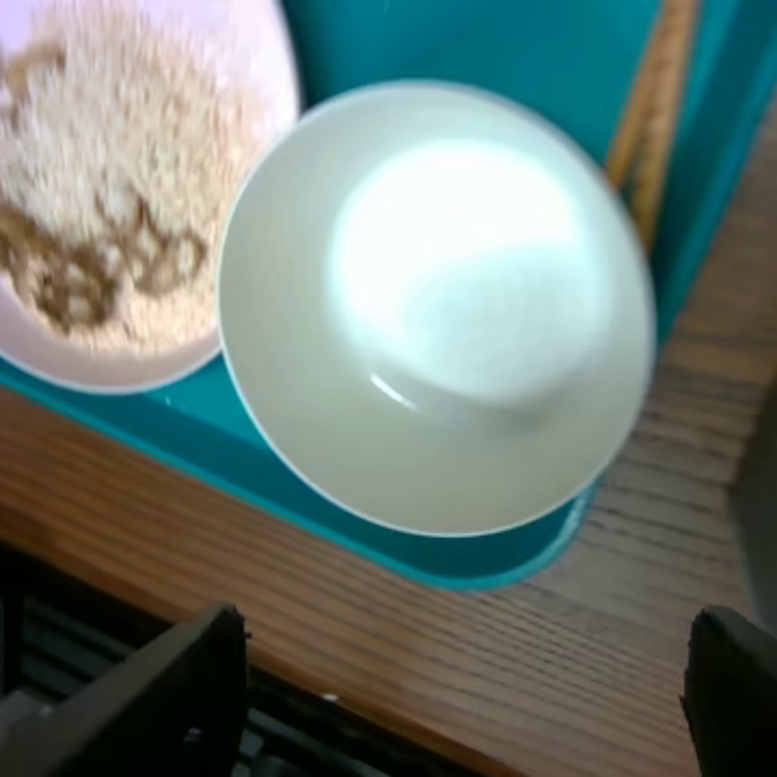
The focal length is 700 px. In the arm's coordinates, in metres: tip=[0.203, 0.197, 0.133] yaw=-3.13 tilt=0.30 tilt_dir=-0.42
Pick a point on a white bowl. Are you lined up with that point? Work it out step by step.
White bowl: at (434, 292)
Going straight down, the gripper lands at: (574, 395)
Error right in the image ≈ -0.046 m
Error up in the image ≈ 0.026 m
Image right, in the arm's axes = (cos(yaw), sin(yaw)) = (cos(-3.13), sin(-3.13)) = (-1.000, -0.012)
Image up, in the arm's axes = (-sin(yaw), cos(yaw)) = (0.012, -1.000)
Move = error right · image right + error up · image up = -0.046 · (-1.000, -0.012) + 0.026 · (0.012, -1.000) = (0.046, -0.025) m
Target = tip + move = (0.203, 0.197) + (0.046, -0.025) = (0.249, 0.172) m
Length of the move = √(0.046² + (-0.025)²) = 0.052 m
Lined up (within 0.02 m)? 0.052 ≥ 0.02, so no
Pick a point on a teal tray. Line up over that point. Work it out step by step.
Teal tray: at (544, 52)
Going straight down, the gripper lands at: (574, 395)
Error right in the image ≈ -0.016 m
Error up in the image ≈ 0.093 m
Image right, in the arm's axes = (cos(yaw), sin(yaw)) = (cos(-3.13), sin(-3.13)) = (-1.000, -0.012)
Image up, in the arm's axes = (-sin(yaw), cos(yaw)) = (0.012, -1.000)
Move = error right · image right + error up · image up = -0.016 · (-1.000, -0.012) + 0.093 · (0.012, -1.000) = (0.017, -0.093) m
Target = tip + move = (0.203, 0.197) + (0.017, -0.093) = (0.220, 0.104) m
Length of the move = √(0.017² + (-0.093)²) = 0.095 m
Lined up to begin with (within 0.02 m)? 0.095 ≥ 0.02, so no
